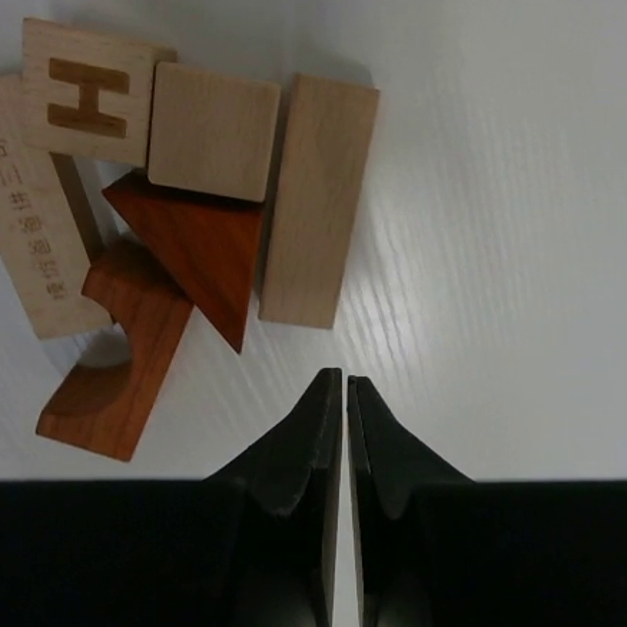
Q1. To make the pale block @ [29, 189] bump the tan cube @ [214, 120] by a sideways shove, should the shove go leftward or rightward, as the camera sees it?
A1. Rightward

Q2. Suppose the picture is mirrored top-to-bottom. Is the tan cube @ [214, 120] then to the left or right of the pale block @ [29, 189]?
A2. Right

